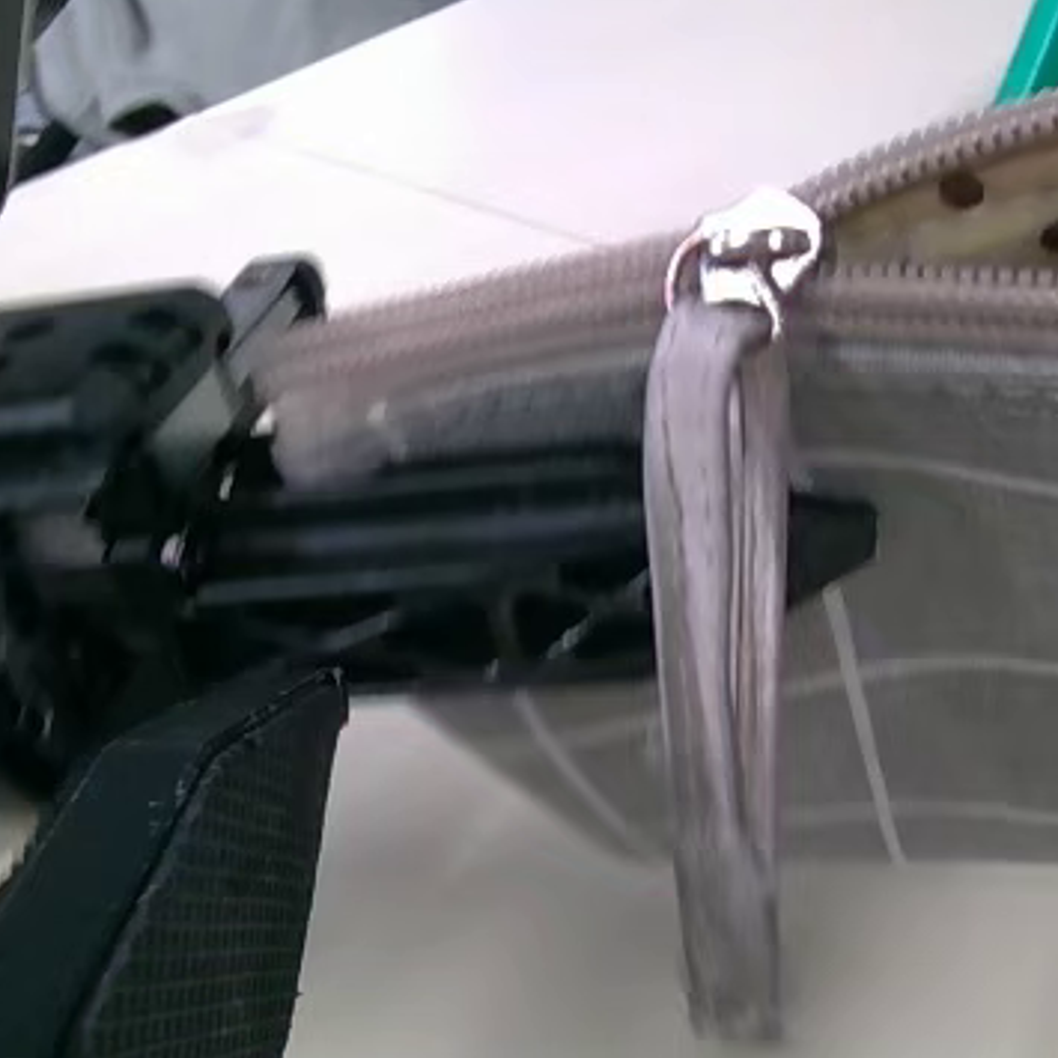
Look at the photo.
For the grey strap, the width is 0.01 m.
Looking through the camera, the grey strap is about 0.10 m away.
